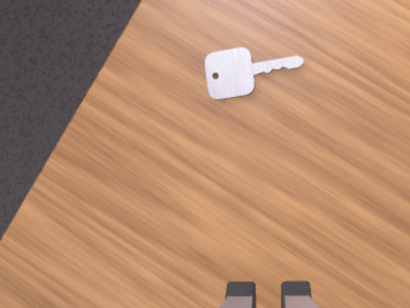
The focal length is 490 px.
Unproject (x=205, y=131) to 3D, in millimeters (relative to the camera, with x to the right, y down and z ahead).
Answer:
(1, -12, 293)

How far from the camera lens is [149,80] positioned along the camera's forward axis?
12.07 inches

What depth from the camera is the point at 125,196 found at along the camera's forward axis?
30.3 cm

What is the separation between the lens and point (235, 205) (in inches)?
11.16

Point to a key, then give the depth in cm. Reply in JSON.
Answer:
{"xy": [240, 72], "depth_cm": 28.8}

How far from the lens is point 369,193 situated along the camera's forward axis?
26.3cm

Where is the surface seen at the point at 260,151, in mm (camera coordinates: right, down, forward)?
(32, -1, 283)

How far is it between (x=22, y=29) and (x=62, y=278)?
1.15 metres

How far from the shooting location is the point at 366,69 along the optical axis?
271 mm

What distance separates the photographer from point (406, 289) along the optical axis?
9.87 inches

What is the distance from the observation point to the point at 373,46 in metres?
0.27

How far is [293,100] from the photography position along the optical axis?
0.28m
